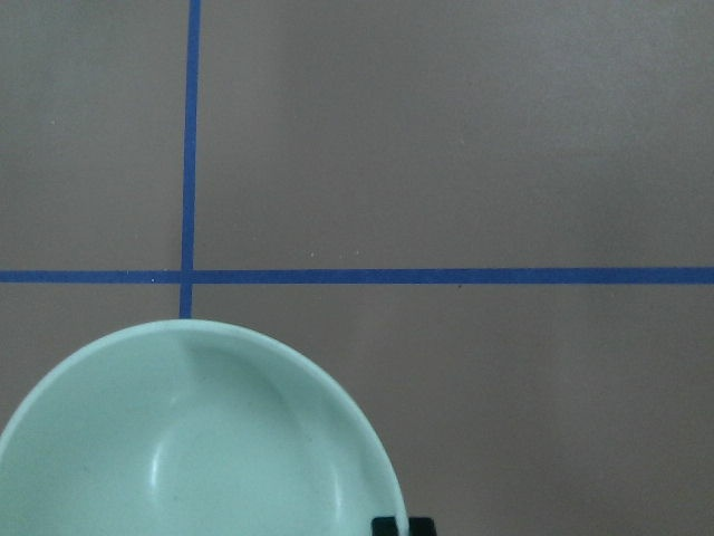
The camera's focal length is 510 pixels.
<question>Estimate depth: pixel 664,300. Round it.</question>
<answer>about 0.30m</answer>
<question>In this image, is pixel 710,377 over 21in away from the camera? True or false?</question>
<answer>false</answer>
